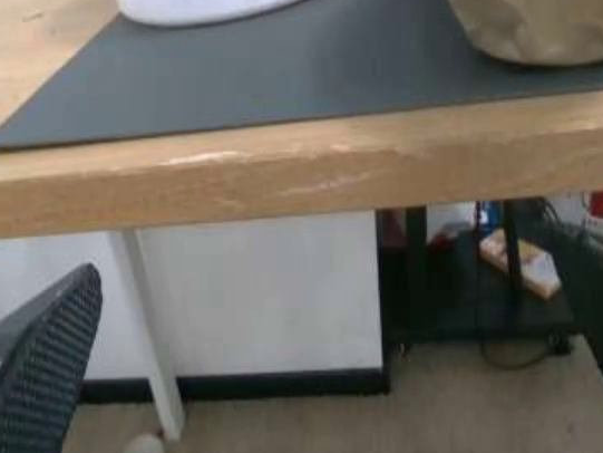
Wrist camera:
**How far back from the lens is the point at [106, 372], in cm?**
118.9 centimetres.

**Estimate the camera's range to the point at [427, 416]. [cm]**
109.2 centimetres.

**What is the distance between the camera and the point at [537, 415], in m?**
1.070 metres.

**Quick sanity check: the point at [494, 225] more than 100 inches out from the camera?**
No.

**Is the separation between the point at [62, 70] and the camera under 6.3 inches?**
No.

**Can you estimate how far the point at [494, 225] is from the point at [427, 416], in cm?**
44.1 centimetres.

